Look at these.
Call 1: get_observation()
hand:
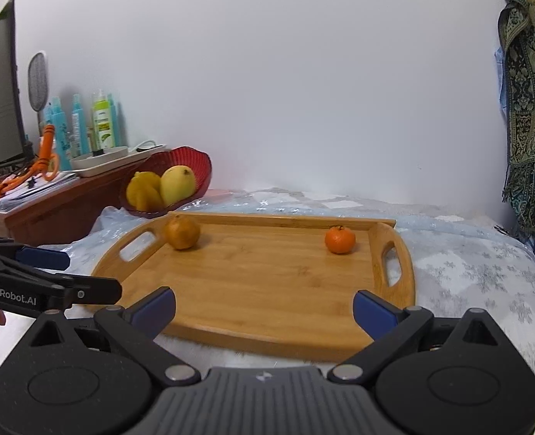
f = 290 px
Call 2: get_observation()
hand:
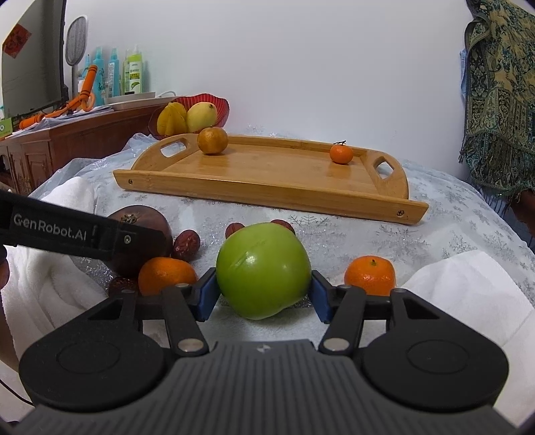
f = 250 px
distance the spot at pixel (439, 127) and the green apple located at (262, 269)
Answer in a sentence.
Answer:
From the spot at pixel (439, 127) to the green apple located at (262, 269) it is 0.751 meters.
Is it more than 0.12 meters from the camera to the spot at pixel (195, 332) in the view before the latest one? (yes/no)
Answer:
Yes.
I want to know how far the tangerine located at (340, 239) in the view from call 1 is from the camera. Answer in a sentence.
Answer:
The distance between the camera and the tangerine located at (340, 239) in the view from call 1 comes out to 0.344 meters.
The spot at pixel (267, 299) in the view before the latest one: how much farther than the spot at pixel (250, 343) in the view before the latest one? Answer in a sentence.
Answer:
From the viewpoint, the spot at pixel (267, 299) in the view before the latest one is farther than the spot at pixel (250, 343) in the view before the latest one by approximately 0.070 meters.
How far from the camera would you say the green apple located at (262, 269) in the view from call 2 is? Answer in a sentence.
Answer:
The picture puts the green apple located at (262, 269) in the view from call 2 at a depth of 0.112 meters.
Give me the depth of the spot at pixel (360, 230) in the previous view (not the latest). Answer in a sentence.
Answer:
In camera coordinates, the spot at pixel (360, 230) in the previous view (not the latest) has a depth of 0.411 meters.
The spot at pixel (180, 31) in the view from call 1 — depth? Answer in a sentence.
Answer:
The range from the camera to the spot at pixel (180, 31) in the view from call 1 is 0.664 meters.
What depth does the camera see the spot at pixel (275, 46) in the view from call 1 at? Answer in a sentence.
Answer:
Along the camera's viewing axis, the spot at pixel (275, 46) in the view from call 1 is 0.607 meters out.
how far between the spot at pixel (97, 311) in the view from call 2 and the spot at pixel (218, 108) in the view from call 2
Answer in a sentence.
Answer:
distance from the spot at pixel (97, 311) in the view from call 2 to the spot at pixel (218, 108) in the view from call 2 is roughly 0.609 meters
